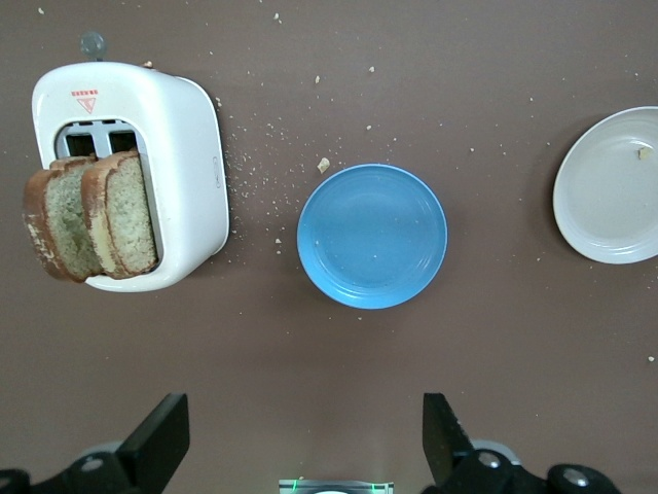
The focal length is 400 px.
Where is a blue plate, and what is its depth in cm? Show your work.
Position in the image: (373, 228)
Edge pixels: (320, 288), (424, 184)
Apparent size = sqrt((424 - 320)**2 + (288 - 184)**2) = 147 px
Physical size ~ 19.6 cm
Depth = focal length * physical size / apparent size = 400 * 19.6 / 147 = 53.3 cm
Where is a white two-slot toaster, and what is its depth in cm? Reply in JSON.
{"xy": [104, 108], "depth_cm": 35.8}
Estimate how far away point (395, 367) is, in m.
0.608
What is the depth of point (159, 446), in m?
0.125
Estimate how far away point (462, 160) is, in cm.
51.8
